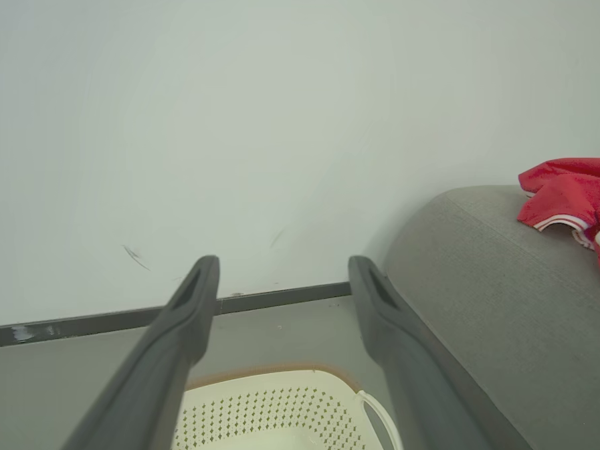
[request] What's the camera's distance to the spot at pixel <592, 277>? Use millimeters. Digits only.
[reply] 430
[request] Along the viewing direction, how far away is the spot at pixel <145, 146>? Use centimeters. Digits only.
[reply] 44
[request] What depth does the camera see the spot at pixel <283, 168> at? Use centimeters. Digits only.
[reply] 54
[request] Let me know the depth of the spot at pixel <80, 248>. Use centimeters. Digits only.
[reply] 49
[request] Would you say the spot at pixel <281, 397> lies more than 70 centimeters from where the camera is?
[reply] No
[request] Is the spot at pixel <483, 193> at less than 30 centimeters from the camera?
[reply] No
